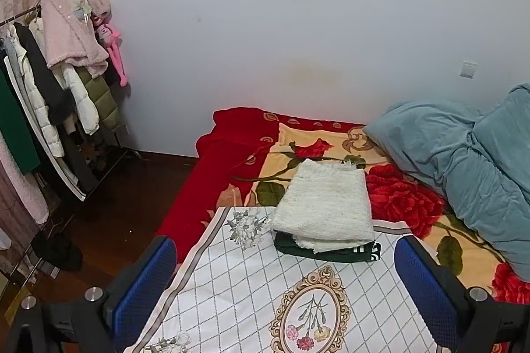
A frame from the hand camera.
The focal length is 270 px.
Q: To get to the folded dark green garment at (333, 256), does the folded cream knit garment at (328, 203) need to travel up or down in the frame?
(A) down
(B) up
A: (A) down
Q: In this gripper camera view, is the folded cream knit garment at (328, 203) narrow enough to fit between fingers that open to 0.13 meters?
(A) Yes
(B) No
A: (B) No
